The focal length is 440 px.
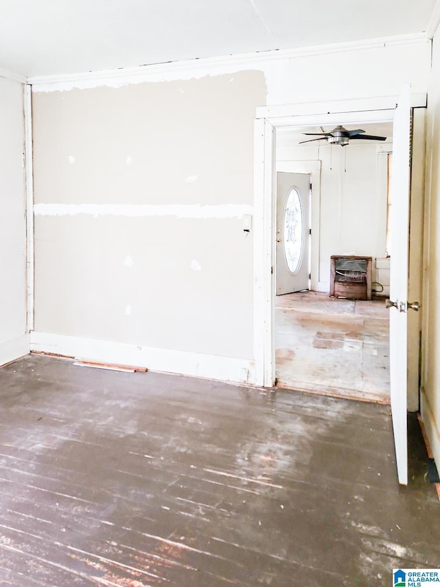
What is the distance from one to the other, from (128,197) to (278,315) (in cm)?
300

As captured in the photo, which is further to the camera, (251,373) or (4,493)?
(251,373)

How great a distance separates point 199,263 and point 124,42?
1666mm

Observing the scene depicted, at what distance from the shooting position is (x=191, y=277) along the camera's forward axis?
3625mm

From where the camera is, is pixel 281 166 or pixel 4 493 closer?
pixel 4 493

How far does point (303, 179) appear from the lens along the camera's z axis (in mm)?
7633

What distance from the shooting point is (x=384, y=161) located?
7223mm

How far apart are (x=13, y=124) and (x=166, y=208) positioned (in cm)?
162

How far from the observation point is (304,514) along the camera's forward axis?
1.99m

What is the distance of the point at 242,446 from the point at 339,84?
2.49 meters

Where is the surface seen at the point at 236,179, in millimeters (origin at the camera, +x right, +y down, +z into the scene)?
(125, -881, 3389)

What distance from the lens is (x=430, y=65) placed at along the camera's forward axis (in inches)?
111

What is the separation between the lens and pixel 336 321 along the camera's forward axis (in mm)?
5762

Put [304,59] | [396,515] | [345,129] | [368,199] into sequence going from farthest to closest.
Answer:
1. [368,199]
2. [345,129]
3. [304,59]
4. [396,515]

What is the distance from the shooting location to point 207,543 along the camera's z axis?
1.81 meters

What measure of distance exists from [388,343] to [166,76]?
3410 millimetres

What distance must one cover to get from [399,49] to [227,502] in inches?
115

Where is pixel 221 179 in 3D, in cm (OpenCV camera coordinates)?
(1, -89, 344)

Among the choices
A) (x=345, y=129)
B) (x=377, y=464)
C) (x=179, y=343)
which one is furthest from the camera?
(x=345, y=129)

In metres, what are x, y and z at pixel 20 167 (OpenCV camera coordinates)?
(-1.84, -1.16, 4.04)

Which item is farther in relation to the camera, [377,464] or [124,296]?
[124,296]

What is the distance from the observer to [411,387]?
10.00 feet

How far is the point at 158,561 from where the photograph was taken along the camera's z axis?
67.2 inches
